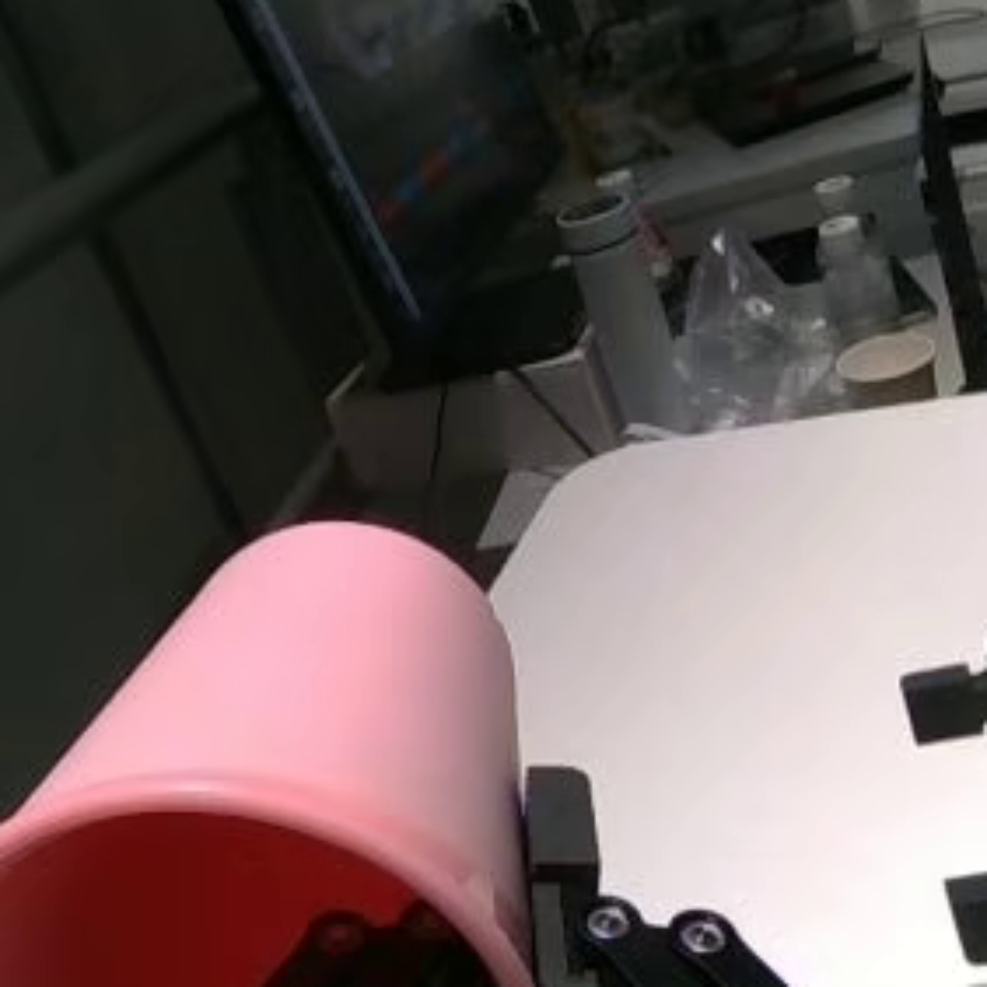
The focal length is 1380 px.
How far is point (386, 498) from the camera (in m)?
1.348
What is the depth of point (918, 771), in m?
0.504
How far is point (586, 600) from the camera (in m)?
0.704
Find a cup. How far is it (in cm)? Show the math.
Position in the image: (887, 369)
Endpoints: (842, 376), (935, 361)
Span in the image = √((935 - 842)² + (376 - 361)²) = 94 px
Actual span ≈ 6.8 cm
Distance from the camera = focal length × actual span / span in the image = 1380 × 6.8 / 94 = 99.8 cm
